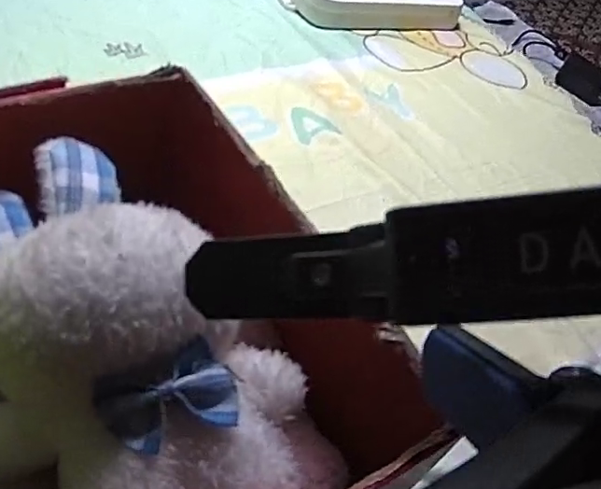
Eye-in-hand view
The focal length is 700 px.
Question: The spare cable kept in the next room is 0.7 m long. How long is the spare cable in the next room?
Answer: 0.7 m

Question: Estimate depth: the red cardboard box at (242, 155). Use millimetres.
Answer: The red cardboard box at (242, 155) appears at a camera distance of 260 mm.

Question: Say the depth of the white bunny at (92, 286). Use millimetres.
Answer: Looking through the camera, the white bunny at (92, 286) is about 172 mm away.

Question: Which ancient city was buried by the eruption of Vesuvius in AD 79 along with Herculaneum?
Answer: Pompeii

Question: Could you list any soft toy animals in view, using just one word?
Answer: Bunny

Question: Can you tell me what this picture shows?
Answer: A fluffy pale plush toy with checked ears and a blue bow sits in a reddish box on a pastel printed sheet, with a dark gripper reaching over it.

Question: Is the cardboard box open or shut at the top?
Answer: The box is open at the top.

